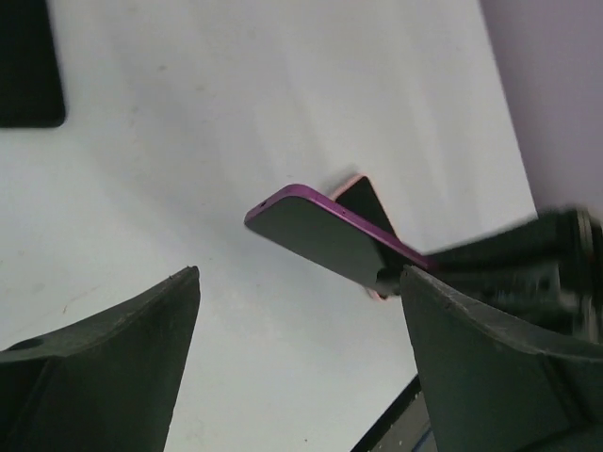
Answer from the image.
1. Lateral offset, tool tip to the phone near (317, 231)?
right 1.2 cm
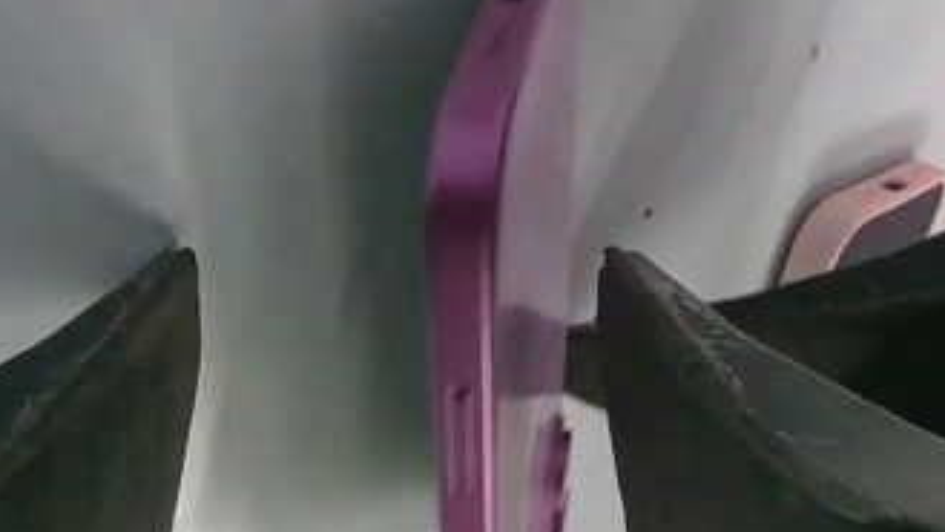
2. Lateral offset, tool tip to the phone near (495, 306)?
right 1.2 cm
